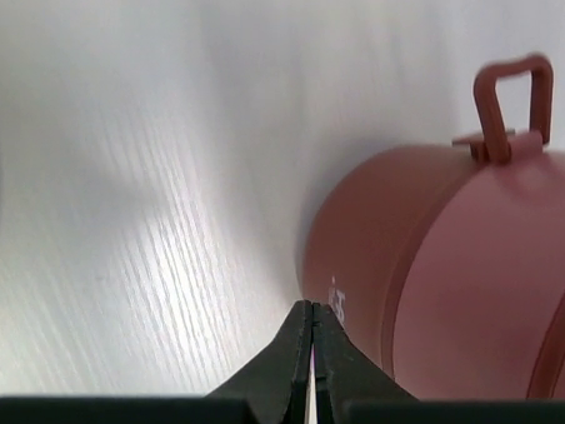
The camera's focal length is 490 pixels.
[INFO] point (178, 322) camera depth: 251 millimetres.
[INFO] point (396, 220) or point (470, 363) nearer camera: Point (470, 363).
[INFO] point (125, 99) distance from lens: 223 millimetres.
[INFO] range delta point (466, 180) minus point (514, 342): 58 millimetres.
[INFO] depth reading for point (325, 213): 268 millimetres.
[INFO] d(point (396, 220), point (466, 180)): 34 millimetres.
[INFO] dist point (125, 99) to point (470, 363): 178 millimetres.
